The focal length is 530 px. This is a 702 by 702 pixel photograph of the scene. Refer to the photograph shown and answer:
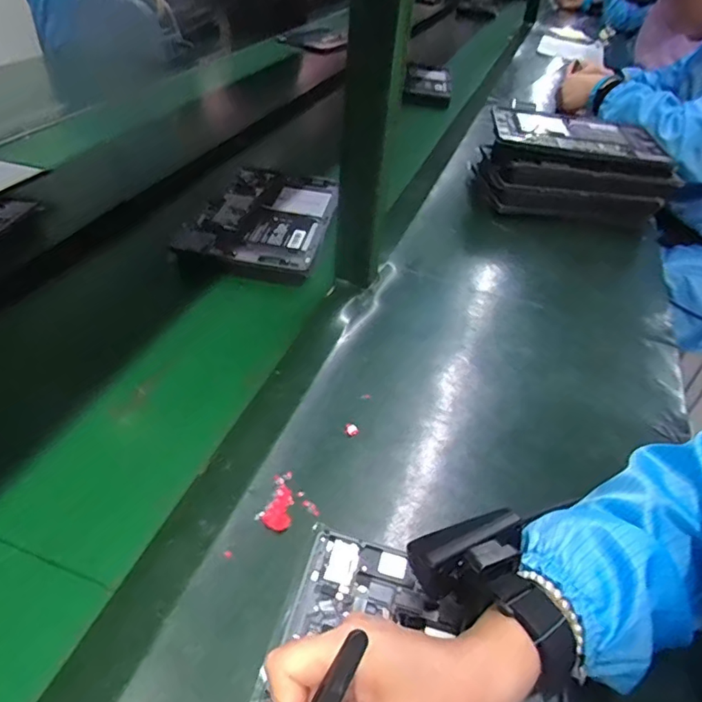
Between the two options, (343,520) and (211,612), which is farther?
(343,520)

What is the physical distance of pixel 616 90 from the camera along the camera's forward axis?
1.03 metres

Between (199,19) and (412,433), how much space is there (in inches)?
62.56

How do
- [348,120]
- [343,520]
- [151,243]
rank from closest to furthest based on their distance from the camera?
[343,520] → [348,120] → [151,243]

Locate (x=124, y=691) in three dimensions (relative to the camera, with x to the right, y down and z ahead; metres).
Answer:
(-0.129, 0.193, 0.303)

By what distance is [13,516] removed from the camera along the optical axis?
39.0cm

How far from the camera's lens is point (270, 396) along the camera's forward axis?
1.581 feet

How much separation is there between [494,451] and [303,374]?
0.19 m

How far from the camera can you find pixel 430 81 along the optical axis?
4.221 feet

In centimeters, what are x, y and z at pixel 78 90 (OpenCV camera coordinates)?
(-74.1, -70.7, 145.0)

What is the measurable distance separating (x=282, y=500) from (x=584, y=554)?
213 mm

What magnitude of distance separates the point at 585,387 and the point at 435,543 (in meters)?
0.29

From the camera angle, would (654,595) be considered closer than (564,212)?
Yes

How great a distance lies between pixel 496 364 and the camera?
21.65 inches

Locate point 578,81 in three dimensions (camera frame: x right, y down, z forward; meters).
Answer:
(0.495, -0.586, 1.159)

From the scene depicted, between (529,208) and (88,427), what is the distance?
2.154 ft

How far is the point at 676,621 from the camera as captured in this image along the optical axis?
1.007ft

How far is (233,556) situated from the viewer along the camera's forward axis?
1.215ft

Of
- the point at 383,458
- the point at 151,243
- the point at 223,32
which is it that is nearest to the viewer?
the point at 383,458

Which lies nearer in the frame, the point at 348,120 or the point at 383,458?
the point at 383,458

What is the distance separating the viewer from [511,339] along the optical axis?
582mm

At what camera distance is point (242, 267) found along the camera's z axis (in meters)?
0.62

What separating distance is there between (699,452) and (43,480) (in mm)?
462
